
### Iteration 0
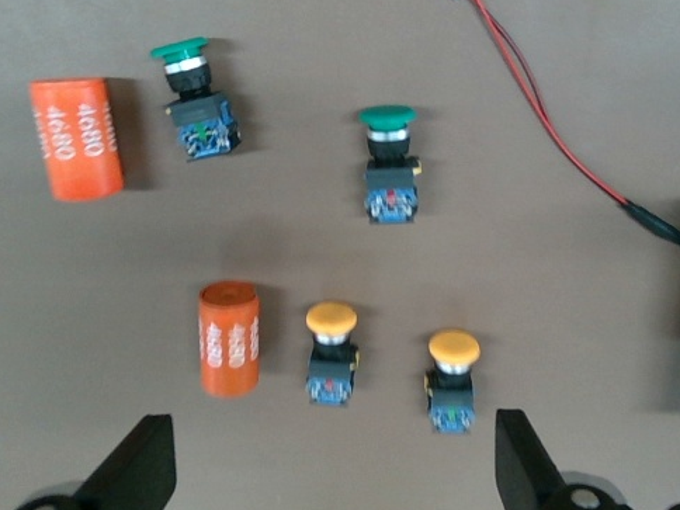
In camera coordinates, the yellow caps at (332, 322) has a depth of 414 millimeters.

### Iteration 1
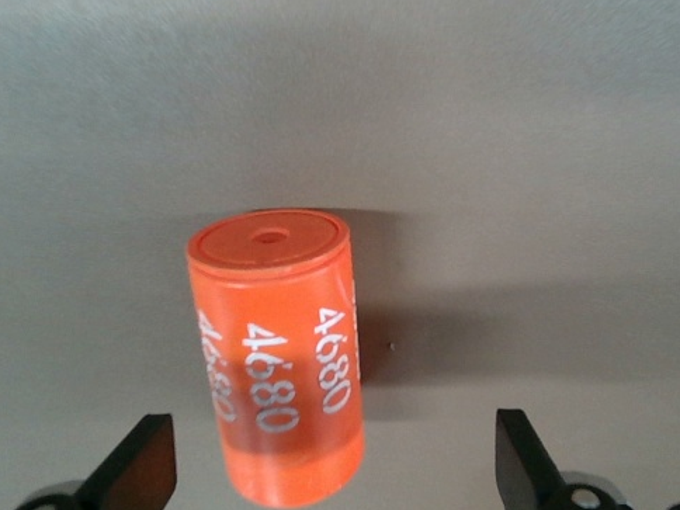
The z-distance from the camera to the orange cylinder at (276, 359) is 146 millimeters.
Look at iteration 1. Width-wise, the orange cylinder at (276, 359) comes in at 44 millimeters.
